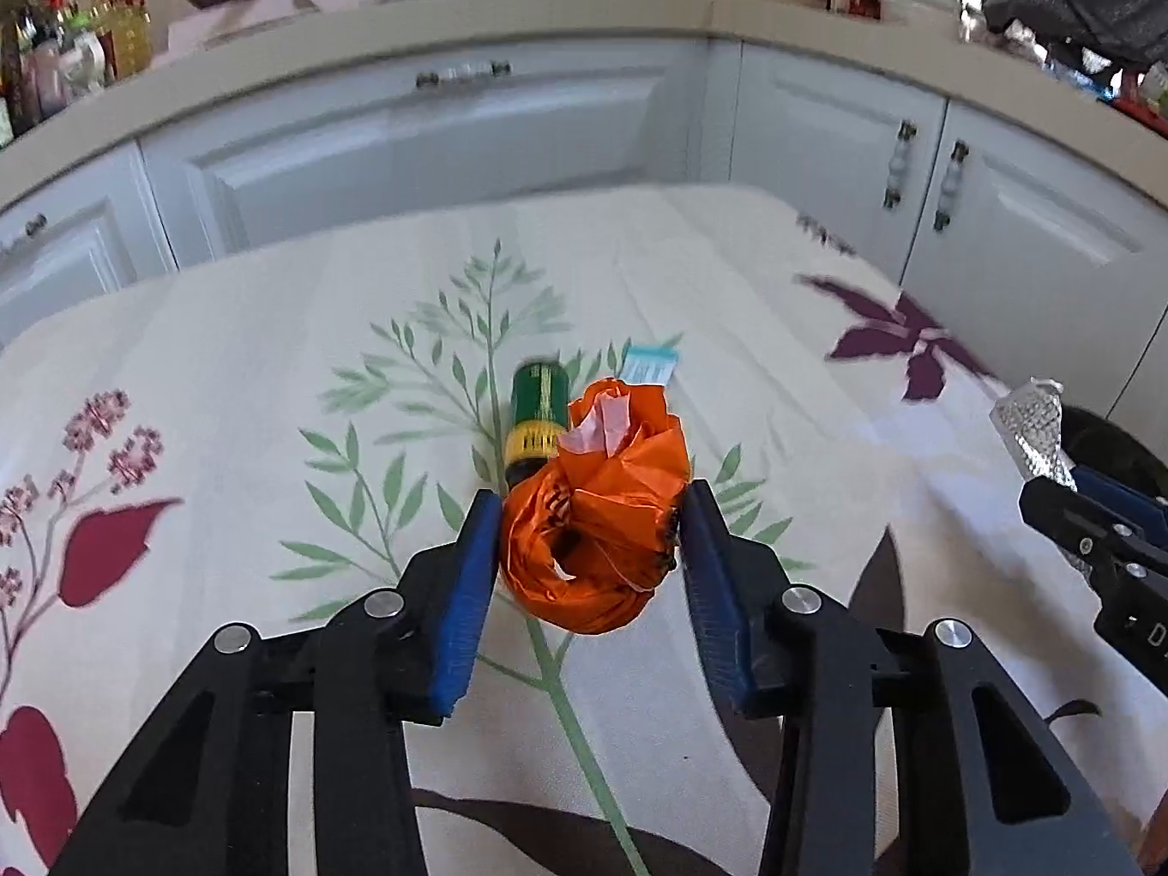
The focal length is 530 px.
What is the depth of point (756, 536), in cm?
16.9
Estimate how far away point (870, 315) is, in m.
0.275
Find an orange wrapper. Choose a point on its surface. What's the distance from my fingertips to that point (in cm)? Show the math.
Where the fingertips would meet: pixel (590, 509), depth ≈ 13.1 cm
Orange wrapper: pixel (594, 514), depth ≈ 10.6 cm
Forward = object depth − fingertip depth = 10.6 − 13.1 = -2.5 cm
Right of the fingertips ≈ 0.1 cm
Down from the fingertips ≈ -0.6 cm
Distance = √(forward² + right² + down²) = √((-2.5)² + 0.1² + (-0.6)²) = 2.6 cm
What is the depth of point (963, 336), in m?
0.545
